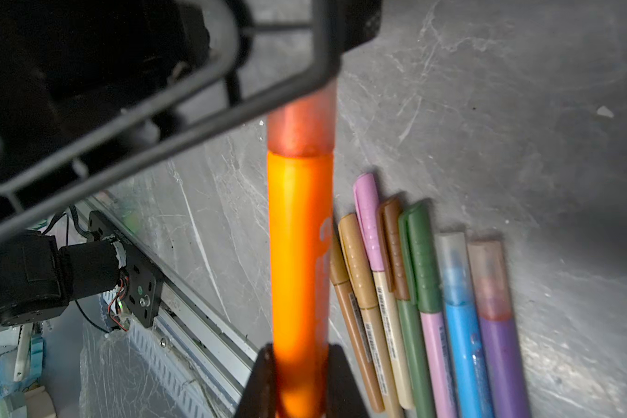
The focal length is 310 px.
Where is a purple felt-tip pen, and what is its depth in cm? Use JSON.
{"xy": [486, 252], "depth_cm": 16.2}
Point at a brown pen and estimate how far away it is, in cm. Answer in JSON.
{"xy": [349, 232], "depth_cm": 20.8}
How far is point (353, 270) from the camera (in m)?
0.208
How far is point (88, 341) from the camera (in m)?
0.503
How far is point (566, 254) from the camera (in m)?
0.151
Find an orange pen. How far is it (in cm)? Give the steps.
Location: (291, 312)
Opposite edges: (271, 275), (329, 276)
Size in the image = √((329 − 271)² + (276 − 275)²) = 58 px
Real size ≈ 1.4 cm
Depth = focal length × real size ÷ size in the image = 310 × 1.4 ÷ 58 = 7.5 cm
